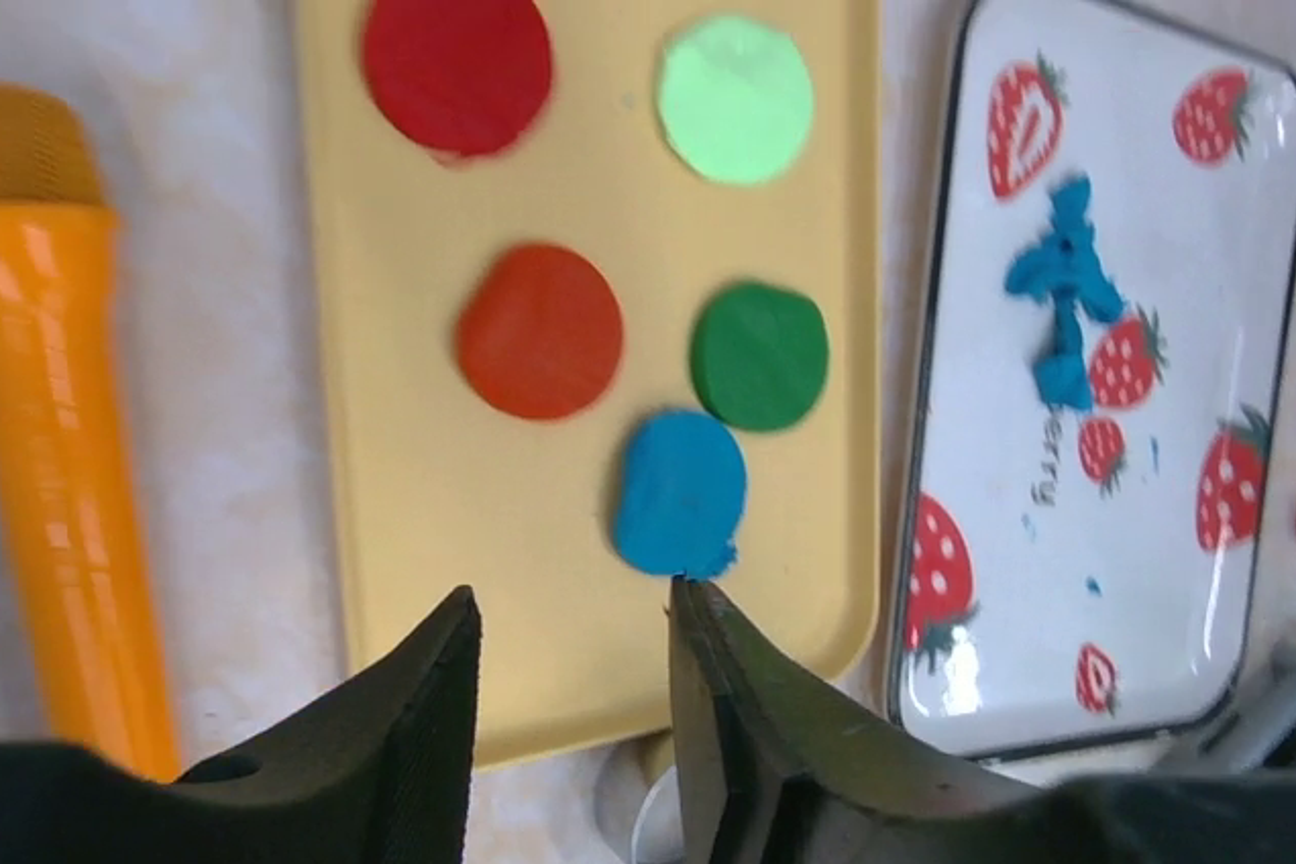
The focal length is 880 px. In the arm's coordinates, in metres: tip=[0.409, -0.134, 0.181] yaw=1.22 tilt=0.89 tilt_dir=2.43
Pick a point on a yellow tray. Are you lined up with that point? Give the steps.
Yellow tray: pixel (473, 490)
Where the gripper would land if it went straight down: (399, 521)
Error right in the image ≈ 0.025 m
Error up in the image ≈ 0.009 m
Image right, in the arm's axes = (cos(yaw), sin(yaw)) = (cos(1.22), sin(1.22)) = (0.344, 0.939)
Image up, in the arm's axes = (-sin(yaw), cos(yaw)) = (-0.939, 0.344)
Move = error right · image right + error up · image up = 0.025 · (0.344, 0.939) + 0.009 · (-0.939, 0.344) = (0.000, 0.027) m
New position = tip + move = (0.409, -0.134) + (0.000, 0.027) = (0.409, -0.107) m
Length of the move = √(0.000² + 0.027²) = 0.027 m
Lined up (within 0.02 m)? 0.027 ≥ 0.02, so no
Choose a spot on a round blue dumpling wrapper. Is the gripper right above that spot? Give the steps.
Round blue dumpling wrapper: pixel (683, 467)
Where the gripper would land if it went straight down: (399, 521)
Error right in the image ≈ 0.108 m
Error up in the image ≈ 0.017 m
Image right, in the arm's axes = (cos(yaw), sin(yaw)) = (cos(1.22), sin(1.22)) = (0.344, 0.939)
Image up, in the arm's axes = (-sin(yaw), cos(yaw)) = (-0.939, 0.344)
Move = error right · image right + error up · image up = 0.108 · (0.344, 0.939) + 0.017 · (-0.939, 0.344) = (0.021, 0.107) m
New position = tip + move = (0.409, -0.134) + (0.021, 0.107) = (0.430, -0.027) m
Length of the move = √(0.021² + 0.107²) = 0.109 m
Lined up (within 0.02 m)? 0.109 ≥ 0.02, so no
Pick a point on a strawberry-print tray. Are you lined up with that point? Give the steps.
Strawberry-print tray: pixel (1127, 131)
Where the gripper would land if it went straight down: (399, 521)
Error right in the image ≈ 0.355 m
Error up in the image ≈ 0.179 m
Image right, in the arm's axes = (cos(yaw), sin(yaw)) = (cos(1.22), sin(1.22)) = (0.344, 0.939)
Image up, in the arm's axes = (-sin(yaw), cos(yaw)) = (-0.939, 0.344)
Move = error right · image right + error up · image up = 0.355 · (0.344, 0.939) + 0.179 · (-0.939, 0.344) = (-0.046, 0.395) m
New position = tip + move = (0.409, -0.134) + (-0.046, 0.395) = (0.363, 0.261) m
Length of the move = √((-0.046)² + 0.395²) = 0.398 m
Lined up (within 0.02 m)? 0.398 ≥ 0.02, so no
